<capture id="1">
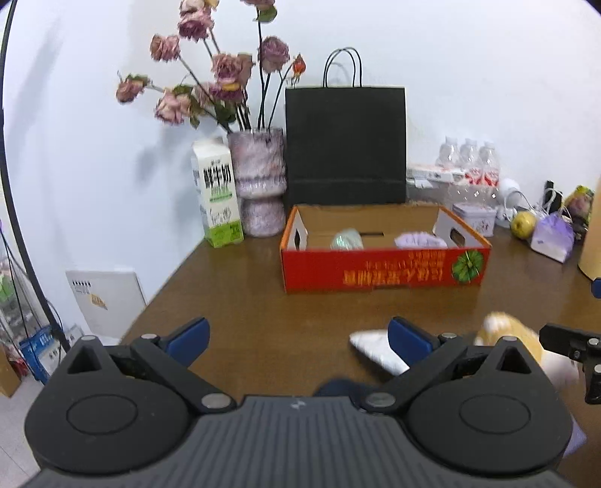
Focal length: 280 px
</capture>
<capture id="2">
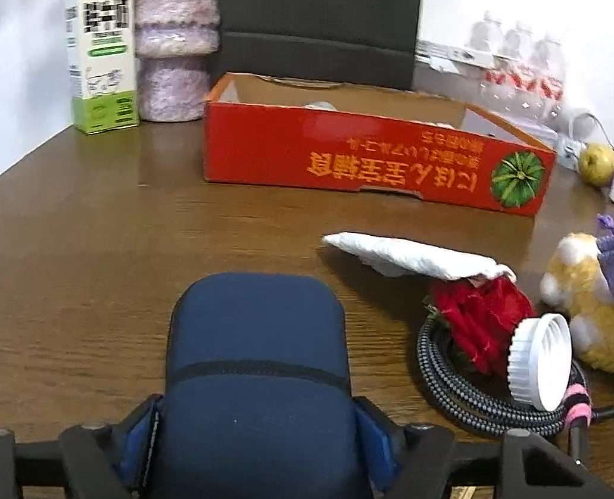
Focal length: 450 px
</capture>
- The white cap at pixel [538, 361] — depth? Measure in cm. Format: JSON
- {"answer_cm": 15.4}
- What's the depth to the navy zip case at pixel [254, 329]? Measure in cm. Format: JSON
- {"answer_cm": 15.1}
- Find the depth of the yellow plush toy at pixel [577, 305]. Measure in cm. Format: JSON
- {"answer_cm": 21.4}
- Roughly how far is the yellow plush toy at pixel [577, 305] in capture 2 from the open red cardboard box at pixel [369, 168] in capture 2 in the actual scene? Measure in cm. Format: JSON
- {"answer_cm": 21.2}
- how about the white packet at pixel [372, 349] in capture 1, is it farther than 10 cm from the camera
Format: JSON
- {"answer": true}
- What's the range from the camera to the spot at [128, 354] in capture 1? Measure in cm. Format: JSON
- {"answer_cm": 8.1}
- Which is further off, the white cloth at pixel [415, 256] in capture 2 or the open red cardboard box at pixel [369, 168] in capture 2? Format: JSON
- {"answer": "open red cardboard box"}
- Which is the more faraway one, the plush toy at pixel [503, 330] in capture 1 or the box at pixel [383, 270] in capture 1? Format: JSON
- {"answer": "box"}
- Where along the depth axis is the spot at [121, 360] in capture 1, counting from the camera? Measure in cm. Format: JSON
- {"answer_cm": 7.9}
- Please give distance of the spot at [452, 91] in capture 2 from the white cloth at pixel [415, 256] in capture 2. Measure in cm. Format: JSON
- {"answer_cm": 46.7}
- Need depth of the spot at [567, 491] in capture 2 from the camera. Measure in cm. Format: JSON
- {"answer_cm": 6.2}
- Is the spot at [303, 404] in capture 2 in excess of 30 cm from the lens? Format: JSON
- {"answer": false}
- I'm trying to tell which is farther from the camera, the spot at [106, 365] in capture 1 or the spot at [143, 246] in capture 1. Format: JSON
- {"answer": "spot at [143, 246] in capture 1"}
